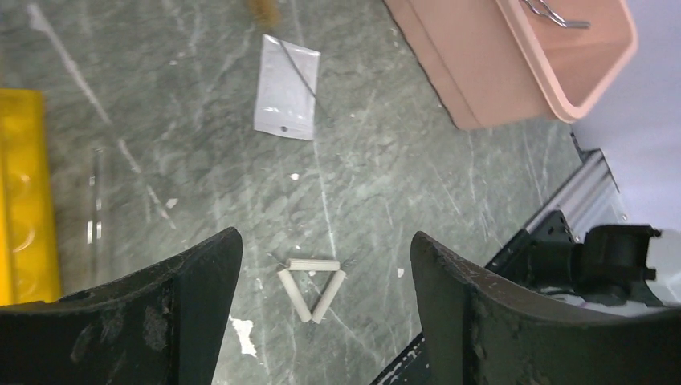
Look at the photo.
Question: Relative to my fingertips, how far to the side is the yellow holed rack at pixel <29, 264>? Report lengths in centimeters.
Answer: Maybe 20.0 cm to the left.

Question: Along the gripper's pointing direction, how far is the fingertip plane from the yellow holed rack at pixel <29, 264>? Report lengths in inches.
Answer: Still 1.0 in.

